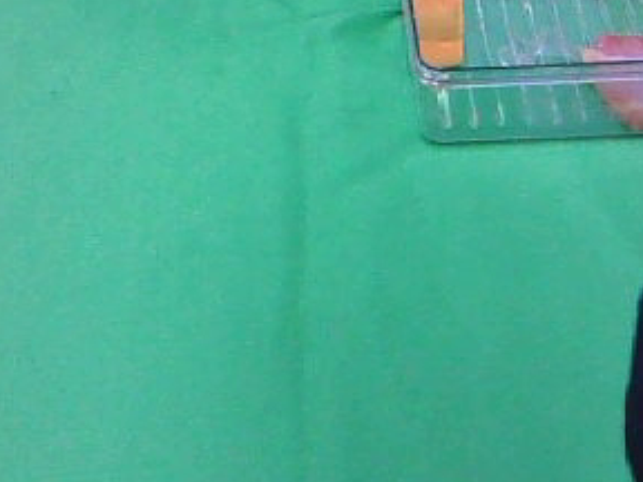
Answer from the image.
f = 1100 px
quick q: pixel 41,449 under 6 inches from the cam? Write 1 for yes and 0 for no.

0

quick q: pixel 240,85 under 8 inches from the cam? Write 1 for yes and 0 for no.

0

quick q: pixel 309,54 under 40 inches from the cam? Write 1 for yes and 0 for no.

1

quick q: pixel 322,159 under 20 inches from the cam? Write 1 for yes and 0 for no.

1

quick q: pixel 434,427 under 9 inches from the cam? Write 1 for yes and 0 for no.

0

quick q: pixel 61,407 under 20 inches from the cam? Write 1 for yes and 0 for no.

1

